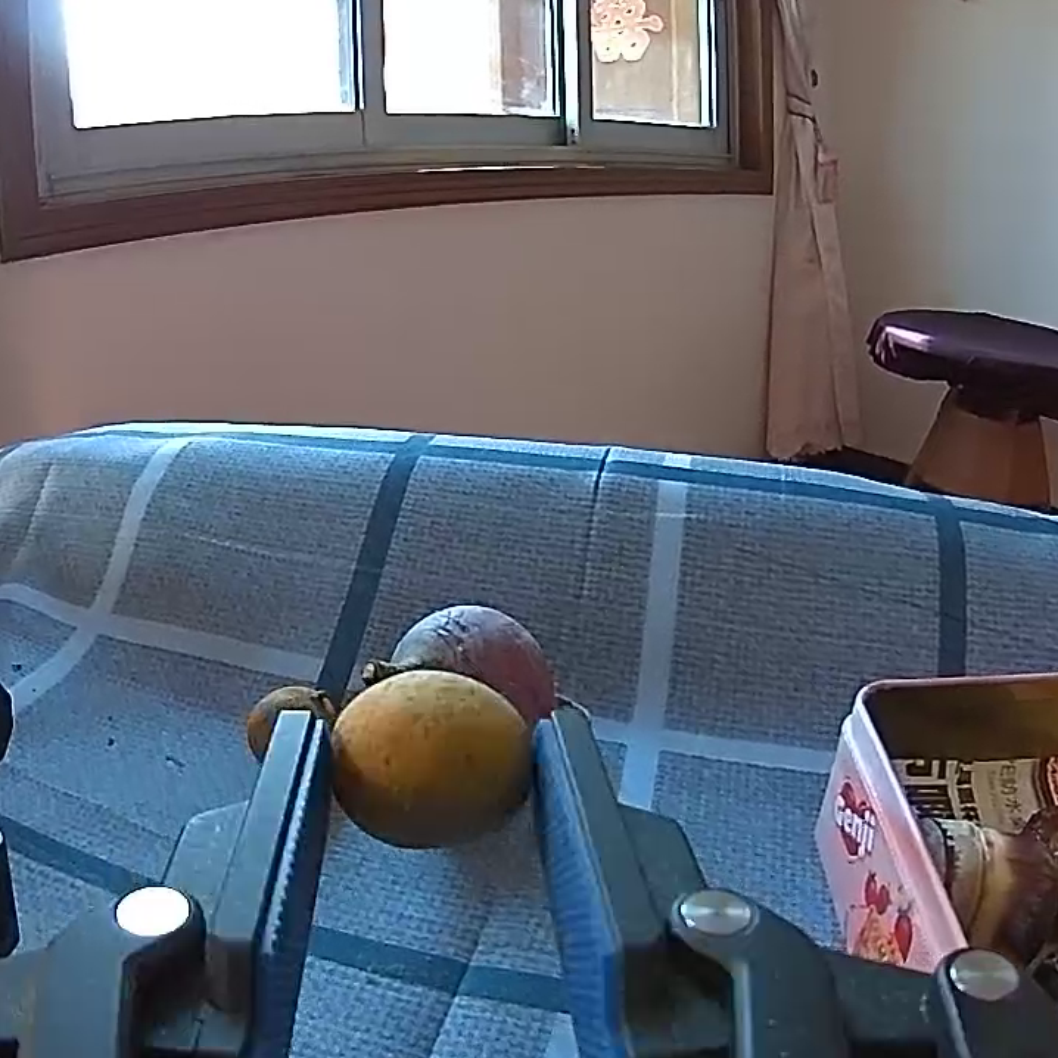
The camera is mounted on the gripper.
**If a robot used the yellow-brown fruit at (x=432, y=756)'s position as its estimate of where the stool at (x=1005, y=372) is, which way would that estimate be off in the image, left or right?**
left

**If the camera panned left, would the stool at (x=1005, y=372)'s distance from the centre of the view grow?**
yes

**A laser rangefinder at the camera fires one pulse that strikes both the stool at (x=1005, y=372) and the yellow-brown fruit at (x=432, y=756). Does the reflection off the stool at (x=1005, y=372) come back earlier?**
no

